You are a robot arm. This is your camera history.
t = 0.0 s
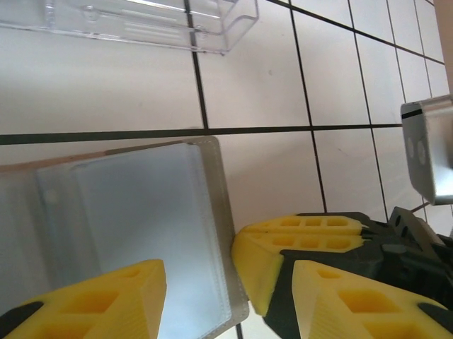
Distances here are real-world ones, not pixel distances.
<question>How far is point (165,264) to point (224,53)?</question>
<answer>12.8 centimeters</answer>
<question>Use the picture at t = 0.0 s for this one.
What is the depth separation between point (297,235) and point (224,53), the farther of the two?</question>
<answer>3.9 centimeters</answer>
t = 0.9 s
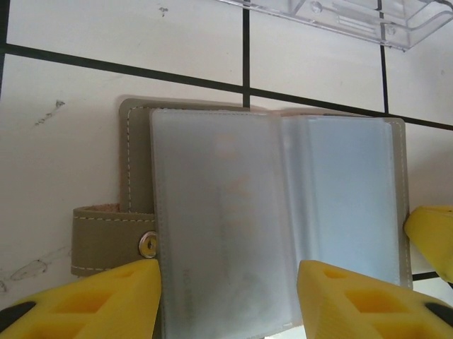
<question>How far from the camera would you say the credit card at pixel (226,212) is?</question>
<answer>11.7 centimeters</answer>
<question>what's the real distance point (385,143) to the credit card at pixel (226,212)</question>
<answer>10.7 centimeters</answer>
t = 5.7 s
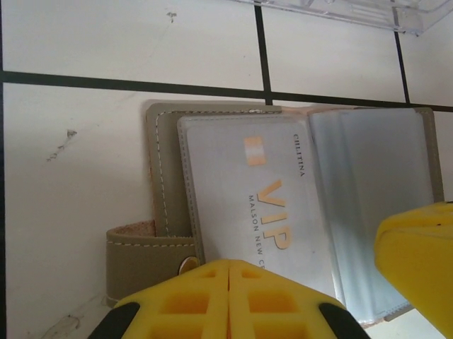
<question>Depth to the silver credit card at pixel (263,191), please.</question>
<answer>10.9 centimeters</answer>
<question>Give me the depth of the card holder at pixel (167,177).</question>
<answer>10.1 centimeters</answer>
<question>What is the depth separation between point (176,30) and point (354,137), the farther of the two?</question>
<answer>2.0 centimeters</answer>
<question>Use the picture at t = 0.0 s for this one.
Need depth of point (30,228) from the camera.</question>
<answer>10.0 centimeters</answer>
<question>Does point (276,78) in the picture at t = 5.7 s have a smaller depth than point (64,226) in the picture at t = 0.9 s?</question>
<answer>no</answer>
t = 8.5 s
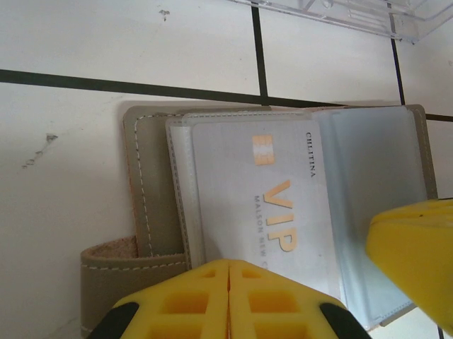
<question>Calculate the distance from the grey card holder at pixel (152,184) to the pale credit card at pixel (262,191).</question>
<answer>3.8 centimeters</answer>
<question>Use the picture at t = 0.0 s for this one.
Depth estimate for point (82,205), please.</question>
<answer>11.1 centimeters</answer>
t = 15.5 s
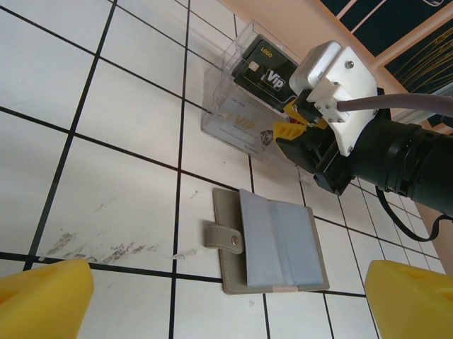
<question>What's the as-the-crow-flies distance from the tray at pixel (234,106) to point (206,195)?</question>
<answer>10.2 centimeters</answer>
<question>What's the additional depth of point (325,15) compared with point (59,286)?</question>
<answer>51.0 centimeters</answer>
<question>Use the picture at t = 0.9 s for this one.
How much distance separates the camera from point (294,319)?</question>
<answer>12.5 centimeters</answer>
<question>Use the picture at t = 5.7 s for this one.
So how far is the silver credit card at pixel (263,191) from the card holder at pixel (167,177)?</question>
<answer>3.7 centimeters</answer>
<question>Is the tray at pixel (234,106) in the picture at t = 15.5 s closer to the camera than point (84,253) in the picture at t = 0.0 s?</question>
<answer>no</answer>
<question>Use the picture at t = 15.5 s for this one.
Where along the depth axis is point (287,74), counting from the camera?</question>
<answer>32.3 centimeters</answer>
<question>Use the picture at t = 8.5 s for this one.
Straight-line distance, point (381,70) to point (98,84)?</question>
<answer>15.1 centimeters</answer>
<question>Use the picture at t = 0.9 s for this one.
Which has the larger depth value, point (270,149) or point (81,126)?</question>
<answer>point (270,149)</answer>
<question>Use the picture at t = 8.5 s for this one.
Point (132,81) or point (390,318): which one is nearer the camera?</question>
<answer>point (132,81)</answer>
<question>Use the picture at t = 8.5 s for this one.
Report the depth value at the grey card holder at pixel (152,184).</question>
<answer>9.3 centimeters</answer>
